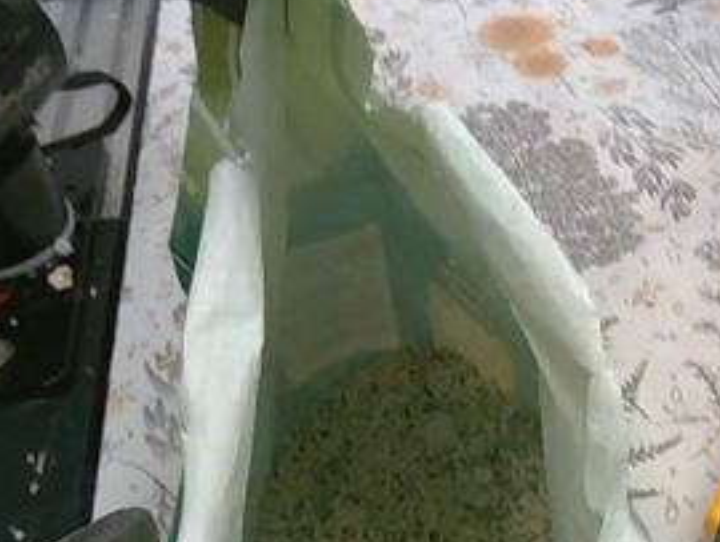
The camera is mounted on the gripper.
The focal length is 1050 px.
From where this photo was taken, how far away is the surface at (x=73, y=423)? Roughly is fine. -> 0.46 metres
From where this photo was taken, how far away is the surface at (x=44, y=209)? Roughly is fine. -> 0.51 metres
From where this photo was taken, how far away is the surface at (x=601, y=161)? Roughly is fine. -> 0.54 metres
